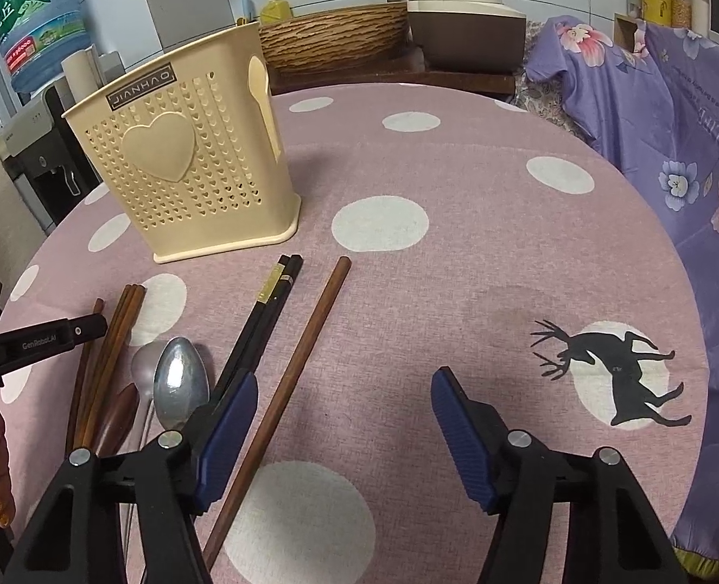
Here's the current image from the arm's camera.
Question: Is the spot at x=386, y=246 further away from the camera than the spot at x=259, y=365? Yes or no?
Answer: Yes

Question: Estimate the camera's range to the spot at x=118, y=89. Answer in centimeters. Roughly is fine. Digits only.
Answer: 13

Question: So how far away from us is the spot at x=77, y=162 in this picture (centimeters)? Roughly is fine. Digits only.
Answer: 54

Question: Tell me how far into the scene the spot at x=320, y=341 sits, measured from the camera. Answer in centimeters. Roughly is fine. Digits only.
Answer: 18

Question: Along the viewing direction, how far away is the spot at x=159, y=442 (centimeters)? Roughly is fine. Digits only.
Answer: 7

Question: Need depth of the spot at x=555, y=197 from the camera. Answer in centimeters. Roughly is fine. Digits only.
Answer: 24

